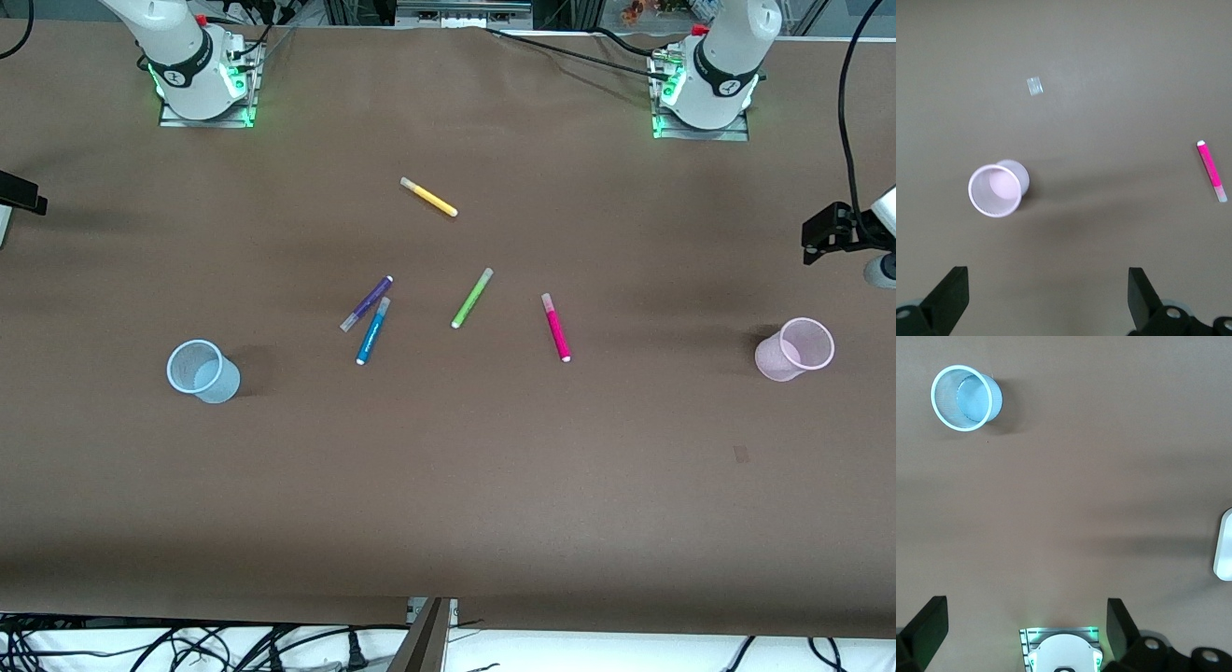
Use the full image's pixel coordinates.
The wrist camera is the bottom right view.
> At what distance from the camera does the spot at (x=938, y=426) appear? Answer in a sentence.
From where the picture was taken, the spot at (x=938, y=426) is about 48.9 cm away.
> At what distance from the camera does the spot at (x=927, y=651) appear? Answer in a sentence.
From where the picture was taken, the spot at (x=927, y=651) is about 12.1 cm away.
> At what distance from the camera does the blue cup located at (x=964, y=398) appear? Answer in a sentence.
From where the picture was taken, the blue cup located at (x=964, y=398) is about 46.8 cm away.
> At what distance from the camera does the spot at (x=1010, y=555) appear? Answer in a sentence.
From where the picture was taken, the spot at (x=1010, y=555) is about 59.1 cm away.
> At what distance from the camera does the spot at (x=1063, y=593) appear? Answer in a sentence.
From where the picture was taken, the spot at (x=1063, y=593) is about 63.0 cm away.
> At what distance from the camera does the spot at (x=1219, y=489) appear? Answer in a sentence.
From where the picture was taken, the spot at (x=1219, y=489) is about 54.2 cm away.
